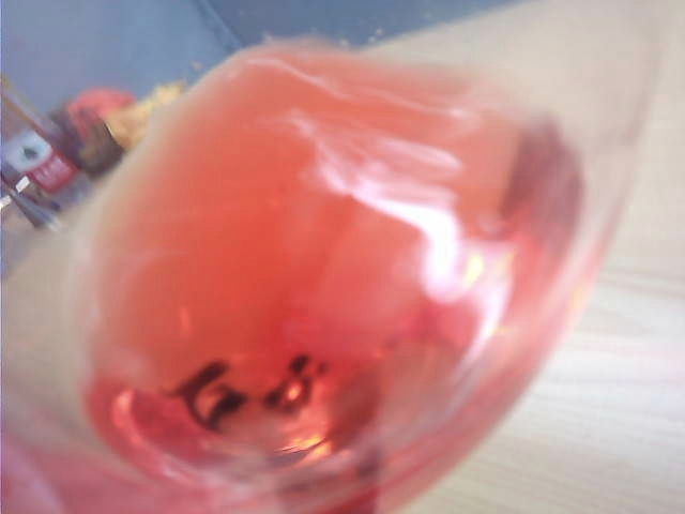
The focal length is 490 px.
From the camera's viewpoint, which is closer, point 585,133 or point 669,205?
point 669,205

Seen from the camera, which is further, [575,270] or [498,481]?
[575,270]

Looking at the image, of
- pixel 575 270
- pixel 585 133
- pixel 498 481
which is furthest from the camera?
pixel 585 133

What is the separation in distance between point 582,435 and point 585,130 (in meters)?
0.208

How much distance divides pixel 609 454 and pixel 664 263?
0.105 meters

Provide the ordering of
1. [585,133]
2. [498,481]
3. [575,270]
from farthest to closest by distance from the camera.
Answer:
[585,133], [575,270], [498,481]

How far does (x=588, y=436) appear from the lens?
0.688ft

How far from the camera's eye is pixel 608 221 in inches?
10.93

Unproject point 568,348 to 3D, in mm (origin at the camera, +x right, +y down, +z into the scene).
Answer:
(108, 46, 241)

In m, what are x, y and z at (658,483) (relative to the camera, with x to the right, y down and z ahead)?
(0.119, 0.087, 0.186)

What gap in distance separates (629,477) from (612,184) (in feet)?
0.554

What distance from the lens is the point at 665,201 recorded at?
27.4cm

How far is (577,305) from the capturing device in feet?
0.829

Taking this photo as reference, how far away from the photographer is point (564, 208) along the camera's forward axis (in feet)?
0.951

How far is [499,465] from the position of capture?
8.61 inches

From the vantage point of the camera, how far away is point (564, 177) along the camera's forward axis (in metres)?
0.305

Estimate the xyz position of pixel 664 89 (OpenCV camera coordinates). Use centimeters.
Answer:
(21.8, -11.5, 33.7)

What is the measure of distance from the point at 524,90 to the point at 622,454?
297mm

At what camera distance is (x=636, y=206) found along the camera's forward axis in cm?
28.1

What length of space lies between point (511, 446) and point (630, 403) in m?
0.054

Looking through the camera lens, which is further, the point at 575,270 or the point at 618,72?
the point at 618,72

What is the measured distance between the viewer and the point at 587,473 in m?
0.200
